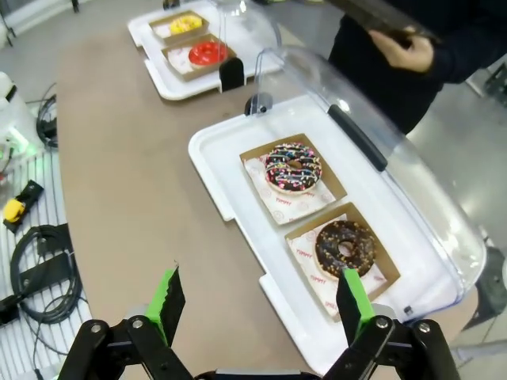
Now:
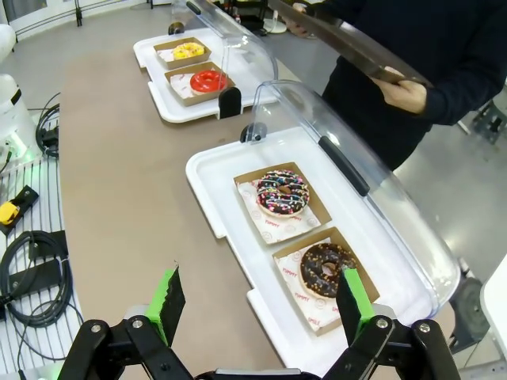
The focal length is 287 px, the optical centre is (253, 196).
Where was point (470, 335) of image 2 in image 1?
[490, 306]
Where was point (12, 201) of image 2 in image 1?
[17, 198]
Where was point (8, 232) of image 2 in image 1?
[15, 229]
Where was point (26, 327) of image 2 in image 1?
[40, 324]
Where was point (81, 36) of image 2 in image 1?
[77, 22]
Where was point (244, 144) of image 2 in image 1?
[249, 117]
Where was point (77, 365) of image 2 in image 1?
on the gripper
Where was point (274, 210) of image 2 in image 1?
[285, 187]
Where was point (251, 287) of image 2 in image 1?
[263, 272]
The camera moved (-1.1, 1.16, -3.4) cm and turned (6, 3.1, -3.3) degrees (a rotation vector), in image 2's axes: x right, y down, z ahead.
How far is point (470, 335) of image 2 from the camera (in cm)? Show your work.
In image 1: (490, 306)
Lens distortion: too large to triangulate
Depth ≈ 89.5 cm
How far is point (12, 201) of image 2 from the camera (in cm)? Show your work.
In image 1: (17, 198)
Lens distortion: too large to triangulate
Depth ≈ 57.1 cm
